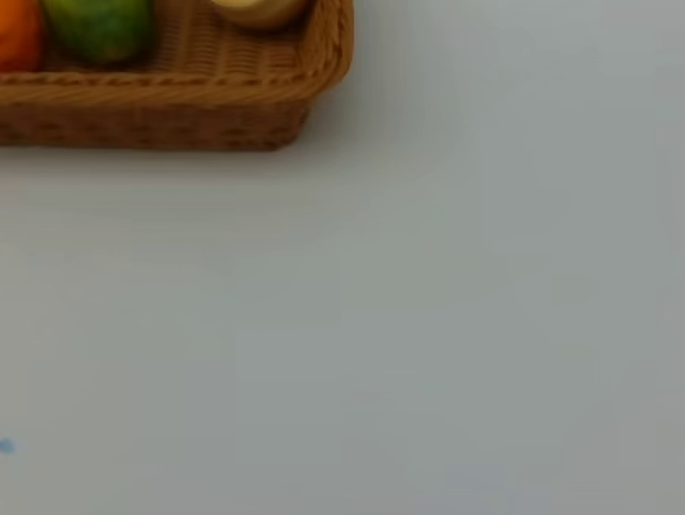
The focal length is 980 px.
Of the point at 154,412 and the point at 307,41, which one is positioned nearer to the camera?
the point at 154,412

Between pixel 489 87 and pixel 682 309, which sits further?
pixel 489 87

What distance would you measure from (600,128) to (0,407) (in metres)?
0.344

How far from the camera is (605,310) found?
466 mm

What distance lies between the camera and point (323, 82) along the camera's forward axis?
0.475 metres

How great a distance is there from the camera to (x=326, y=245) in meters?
0.492

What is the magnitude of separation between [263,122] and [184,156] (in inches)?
2.21

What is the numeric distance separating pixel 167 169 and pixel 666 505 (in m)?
0.293

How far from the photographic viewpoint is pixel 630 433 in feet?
1.387

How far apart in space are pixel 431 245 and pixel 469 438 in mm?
110

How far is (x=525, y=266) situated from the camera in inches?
19.06

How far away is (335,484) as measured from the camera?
0.406 metres

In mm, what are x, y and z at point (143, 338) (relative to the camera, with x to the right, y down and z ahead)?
(-91, 37, 452)

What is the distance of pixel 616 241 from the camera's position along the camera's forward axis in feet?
1.626

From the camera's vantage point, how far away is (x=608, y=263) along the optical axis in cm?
48.6

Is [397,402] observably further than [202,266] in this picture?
No

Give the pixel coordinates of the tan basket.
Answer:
[97,105]

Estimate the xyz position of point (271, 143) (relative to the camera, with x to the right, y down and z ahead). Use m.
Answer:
(-0.038, -0.061, 0.526)
